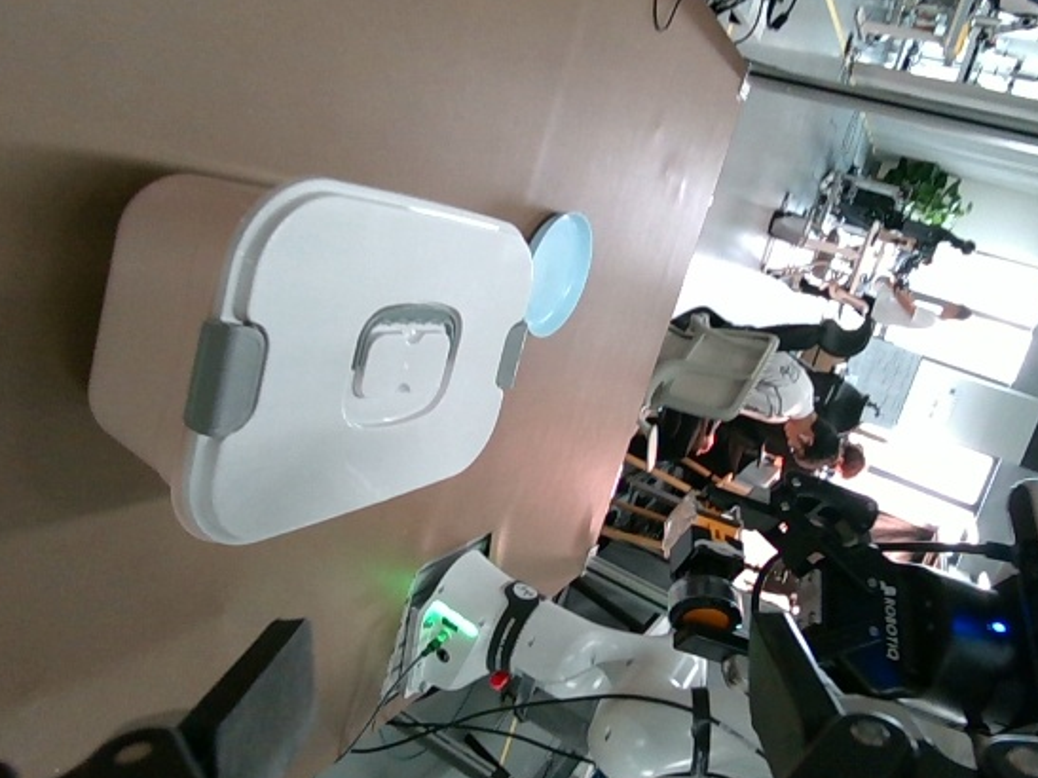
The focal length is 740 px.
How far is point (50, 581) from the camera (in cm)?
53.0
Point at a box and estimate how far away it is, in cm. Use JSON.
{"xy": [329, 363], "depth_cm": 47.4}
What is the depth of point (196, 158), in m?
0.519
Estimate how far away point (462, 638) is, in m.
1.030
